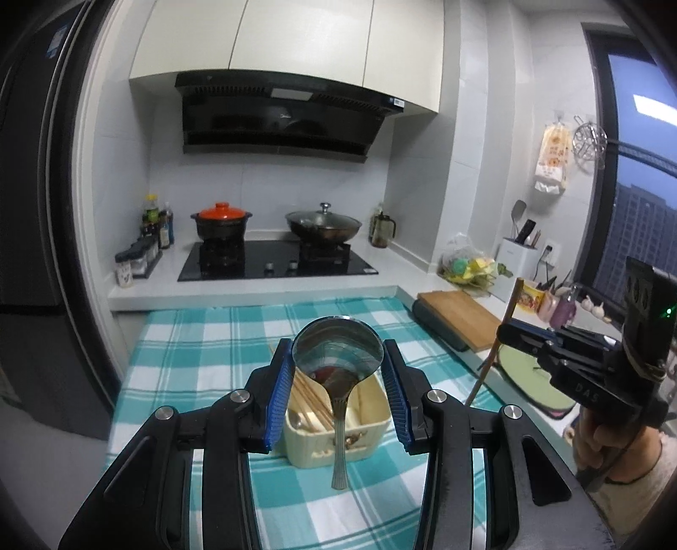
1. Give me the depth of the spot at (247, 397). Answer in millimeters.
75 mm
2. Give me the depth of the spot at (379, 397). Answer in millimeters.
399 mm
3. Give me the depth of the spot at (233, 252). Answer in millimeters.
960 mm
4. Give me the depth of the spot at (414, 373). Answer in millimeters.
91 mm
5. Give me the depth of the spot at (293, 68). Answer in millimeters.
682 mm
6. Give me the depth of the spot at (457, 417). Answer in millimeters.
66 mm
